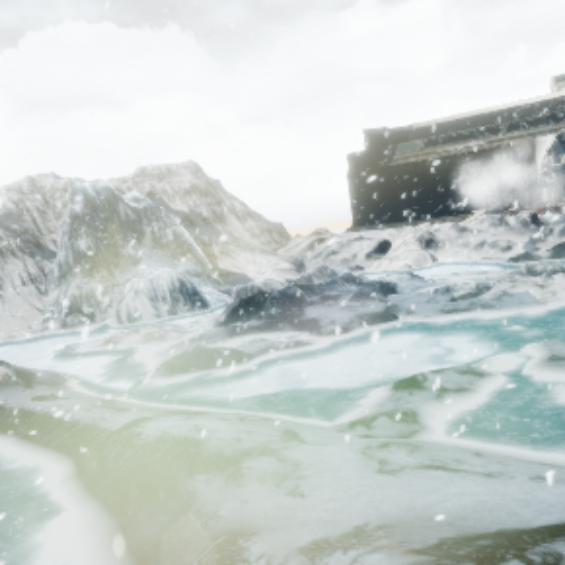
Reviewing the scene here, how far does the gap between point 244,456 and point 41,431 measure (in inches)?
163

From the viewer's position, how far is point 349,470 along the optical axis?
21.3 feet

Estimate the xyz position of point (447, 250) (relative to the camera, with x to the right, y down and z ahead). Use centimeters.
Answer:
(577, -112, 2353)

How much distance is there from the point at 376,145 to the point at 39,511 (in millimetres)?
28489

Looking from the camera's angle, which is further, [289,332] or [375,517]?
[289,332]

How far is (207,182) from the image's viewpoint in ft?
100

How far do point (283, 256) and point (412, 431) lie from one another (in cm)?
1892

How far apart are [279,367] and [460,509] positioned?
7405 mm

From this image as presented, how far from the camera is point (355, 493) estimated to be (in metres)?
5.97

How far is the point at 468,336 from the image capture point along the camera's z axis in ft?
43.4

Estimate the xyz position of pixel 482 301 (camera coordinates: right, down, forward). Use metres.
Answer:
(4.39, 0.44, 14.78)

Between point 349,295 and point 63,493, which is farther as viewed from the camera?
point 349,295

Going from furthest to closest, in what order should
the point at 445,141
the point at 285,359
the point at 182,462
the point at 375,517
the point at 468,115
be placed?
1. the point at 445,141
2. the point at 468,115
3. the point at 285,359
4. the point at 182,462
5. the point at 375,517

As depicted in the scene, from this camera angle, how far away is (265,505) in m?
5.94

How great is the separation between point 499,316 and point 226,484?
29.8 ft

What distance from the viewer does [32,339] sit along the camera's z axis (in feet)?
62.5

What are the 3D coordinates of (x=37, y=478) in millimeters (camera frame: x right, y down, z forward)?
(-3381, 2705, 8160)

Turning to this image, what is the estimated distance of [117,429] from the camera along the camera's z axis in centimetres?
864

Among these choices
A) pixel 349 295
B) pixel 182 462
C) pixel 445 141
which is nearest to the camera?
pixel 182 462

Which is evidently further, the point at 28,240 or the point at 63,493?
the point at 28,240

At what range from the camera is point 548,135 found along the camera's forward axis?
2547 cm

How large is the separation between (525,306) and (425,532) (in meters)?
10.1

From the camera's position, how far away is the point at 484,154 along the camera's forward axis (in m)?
27.6
